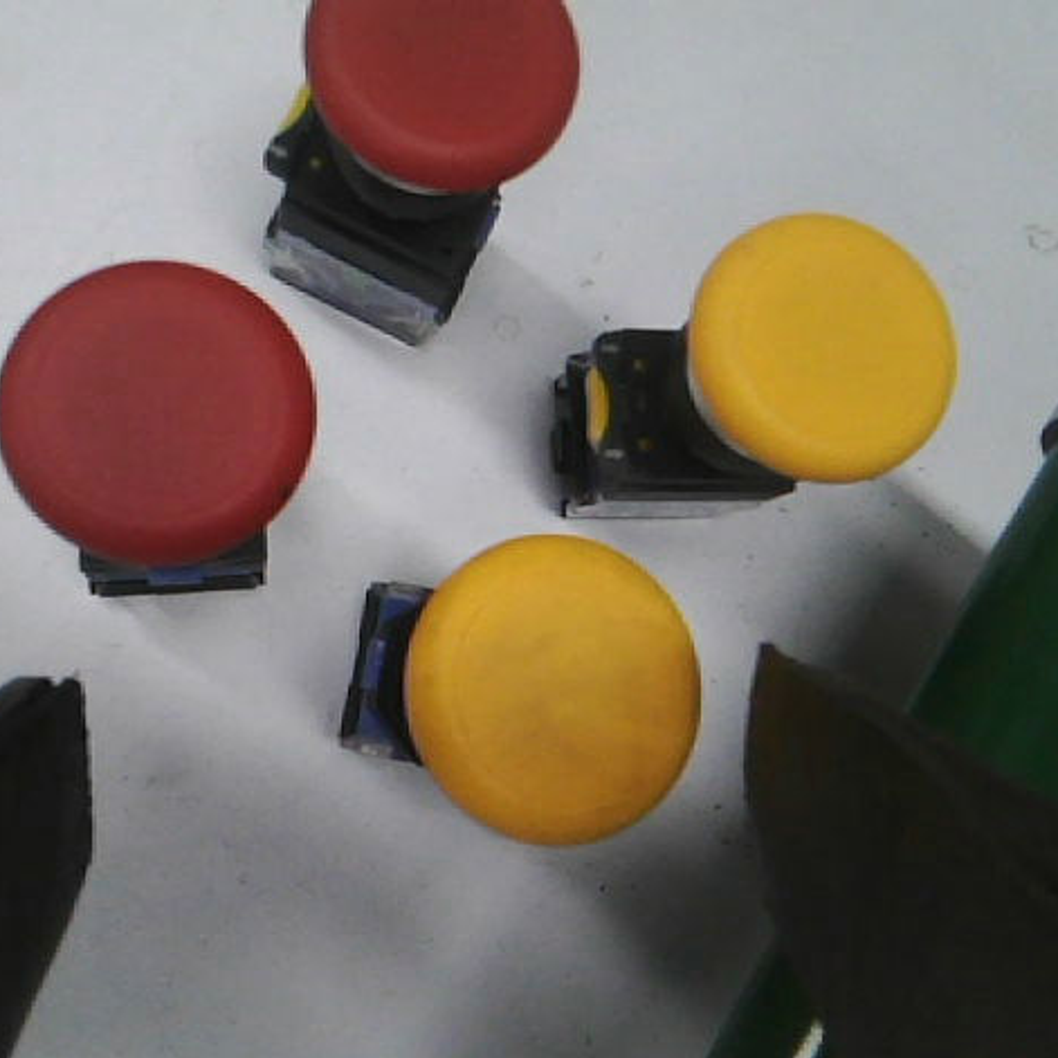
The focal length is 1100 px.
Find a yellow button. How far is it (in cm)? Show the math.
Position in the image: (553, 672)
Opposite edges: (552, 537), (552, 843)
Span in the image = 843 - 537 = 306 px
Physical span ~ 3.8 cm
Depth = focal length * physical span / span in the image = 1100 * 3.8 / 306 = 13.7 cm
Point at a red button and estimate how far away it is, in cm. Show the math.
Position in the image: (153, 394)
Opposite edges: (154, 263), (154, 564)
Span in the image = 564 - 263 = 301 px
Physical span ~ 3.8 cm
Depth = focal length * physical span / span in the image = 1100 * 3.8 / 301 = 13.9 cm
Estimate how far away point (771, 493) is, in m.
0.19
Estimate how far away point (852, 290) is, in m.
0.15
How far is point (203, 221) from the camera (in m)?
0.22
